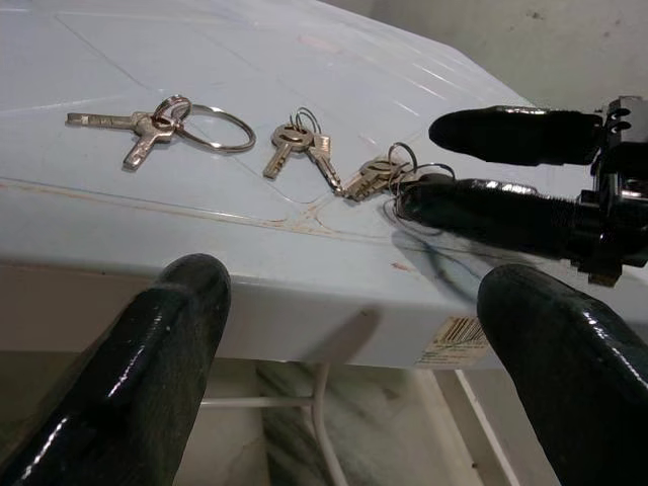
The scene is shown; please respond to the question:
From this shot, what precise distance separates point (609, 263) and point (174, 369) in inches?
5.76

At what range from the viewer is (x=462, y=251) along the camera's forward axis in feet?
0.648

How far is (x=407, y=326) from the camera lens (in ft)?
0.544

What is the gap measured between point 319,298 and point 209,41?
27.8 cm

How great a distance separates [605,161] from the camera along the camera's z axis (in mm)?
147

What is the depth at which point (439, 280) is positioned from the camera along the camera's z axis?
0.568ft

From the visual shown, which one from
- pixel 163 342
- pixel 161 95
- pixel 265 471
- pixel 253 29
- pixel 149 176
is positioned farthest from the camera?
pixel 265 471

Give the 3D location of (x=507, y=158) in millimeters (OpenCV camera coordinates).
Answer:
(89, -42, 206)

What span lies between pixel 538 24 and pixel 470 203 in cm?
100.9

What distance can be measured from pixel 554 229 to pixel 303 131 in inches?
5.47

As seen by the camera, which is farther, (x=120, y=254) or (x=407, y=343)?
(x=407, y=343)

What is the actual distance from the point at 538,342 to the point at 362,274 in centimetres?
8.4

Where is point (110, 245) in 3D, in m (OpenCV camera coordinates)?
(-0.067, 0.001, 0.125)

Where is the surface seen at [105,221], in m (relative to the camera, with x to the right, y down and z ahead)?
(-0.073, -0.007, 0.133)

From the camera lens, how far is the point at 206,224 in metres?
0.149

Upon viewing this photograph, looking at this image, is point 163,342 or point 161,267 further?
point 161,267

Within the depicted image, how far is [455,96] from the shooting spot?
1.585 ft

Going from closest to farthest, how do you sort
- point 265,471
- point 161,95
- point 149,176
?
point 149,176
point 161,95
point 265,471

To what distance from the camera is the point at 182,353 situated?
0.237 feet

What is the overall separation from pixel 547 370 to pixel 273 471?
2.850ft

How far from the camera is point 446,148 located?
22.2 cm

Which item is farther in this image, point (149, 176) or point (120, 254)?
point (149, 176)

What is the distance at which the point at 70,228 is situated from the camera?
12.6 centimetres
